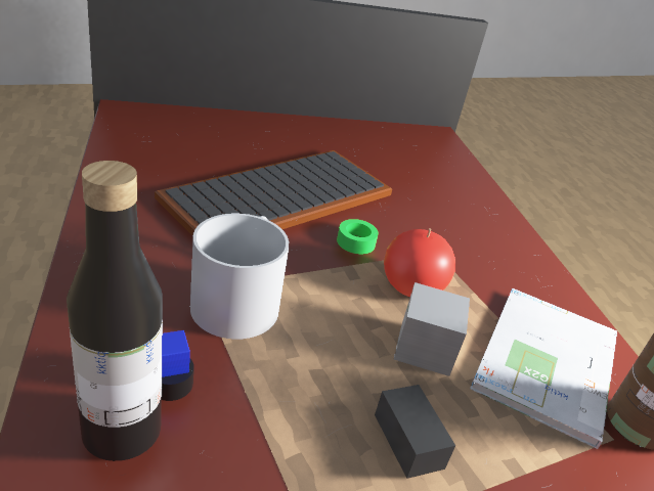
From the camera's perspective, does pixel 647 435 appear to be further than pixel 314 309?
No

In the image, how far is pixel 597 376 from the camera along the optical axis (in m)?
0.60

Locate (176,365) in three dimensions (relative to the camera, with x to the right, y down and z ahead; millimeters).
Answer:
(-125, 100, 496)

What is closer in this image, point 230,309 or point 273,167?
point 230,309

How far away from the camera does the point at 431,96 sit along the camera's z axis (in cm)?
108.0

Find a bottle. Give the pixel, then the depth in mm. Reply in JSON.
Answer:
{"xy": [115, 321], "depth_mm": 375}

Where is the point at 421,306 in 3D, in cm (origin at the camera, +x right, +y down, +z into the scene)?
(9.0, 5.8, 57.4)

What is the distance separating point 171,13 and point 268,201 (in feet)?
1.22

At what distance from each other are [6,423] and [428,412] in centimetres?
33.4

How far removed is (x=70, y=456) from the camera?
1.473 ft

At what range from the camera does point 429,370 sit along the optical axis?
0.58 m

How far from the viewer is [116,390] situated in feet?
1.34

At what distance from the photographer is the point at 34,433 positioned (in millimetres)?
460

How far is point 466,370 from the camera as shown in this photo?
593mm

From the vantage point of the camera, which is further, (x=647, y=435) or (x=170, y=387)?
(x=647, y=435)

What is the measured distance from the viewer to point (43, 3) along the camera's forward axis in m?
2.34

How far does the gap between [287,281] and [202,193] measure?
182mm

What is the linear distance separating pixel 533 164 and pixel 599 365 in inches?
86.44

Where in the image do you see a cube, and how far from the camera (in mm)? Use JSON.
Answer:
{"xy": [433, 329], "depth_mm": 558}

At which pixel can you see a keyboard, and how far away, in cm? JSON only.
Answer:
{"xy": [276, 191], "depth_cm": 78.8}
